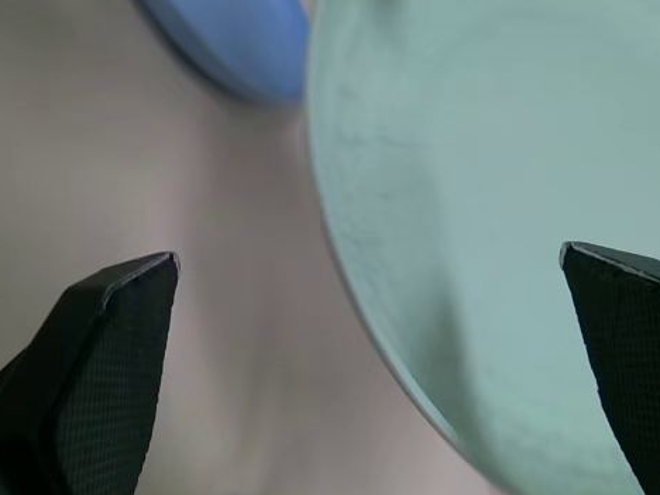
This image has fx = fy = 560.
Question: Checking: how far is the spot at (478, 126) from my camera right now? No need to be exact.
Answer: Seen from the camera, the spot at (478, 126) lies at a depth of 16cm.

Question: Okay, the spot at (155, 263) versus the spot at (505, 200): which one's closer to the camera?
Answer: The spot at (155, 263) and the spot at (505, 200) differ in depth, and the closer of them is the spot at (155, 263).

Question: Need to know if the spot at (629, 392) is further from the camera than the spot at (556, 478). Return a boolean.
Answer: false

